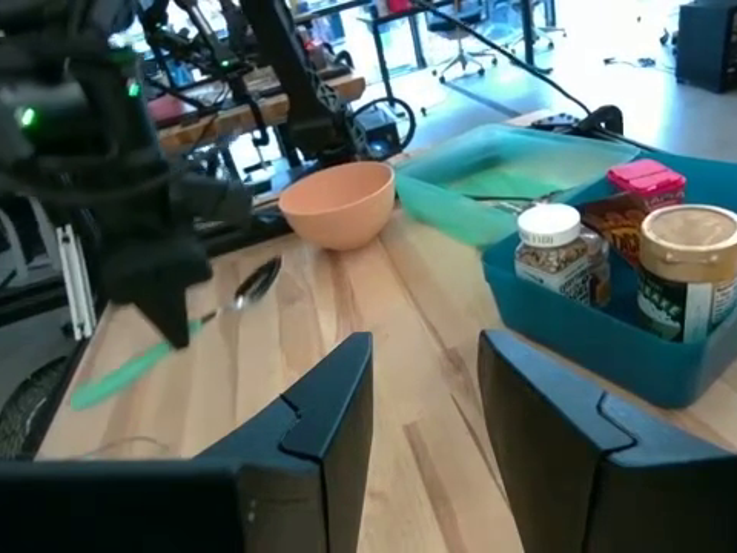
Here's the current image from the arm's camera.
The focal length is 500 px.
> open gripper how much for the jar near <551, 251> in mm? Reply in plain English.
Around 52 millimetres across.
